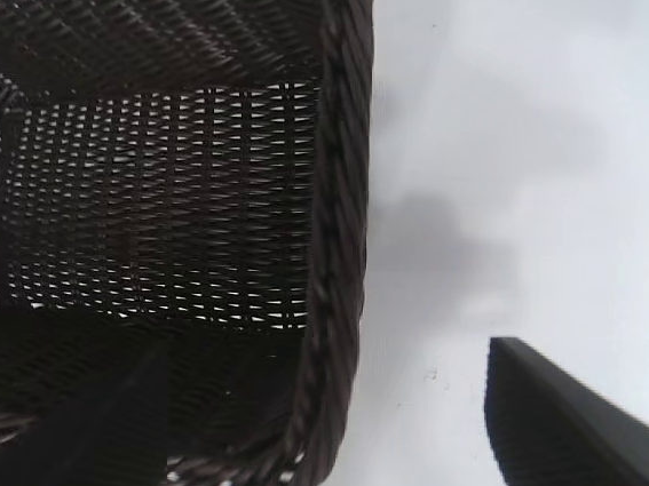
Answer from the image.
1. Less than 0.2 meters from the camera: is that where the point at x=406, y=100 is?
no
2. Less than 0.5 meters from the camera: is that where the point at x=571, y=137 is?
yes
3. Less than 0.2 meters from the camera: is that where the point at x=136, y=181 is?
no
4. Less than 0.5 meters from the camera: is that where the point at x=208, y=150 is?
yes
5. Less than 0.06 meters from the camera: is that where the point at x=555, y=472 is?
no
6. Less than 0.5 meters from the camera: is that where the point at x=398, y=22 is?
yes
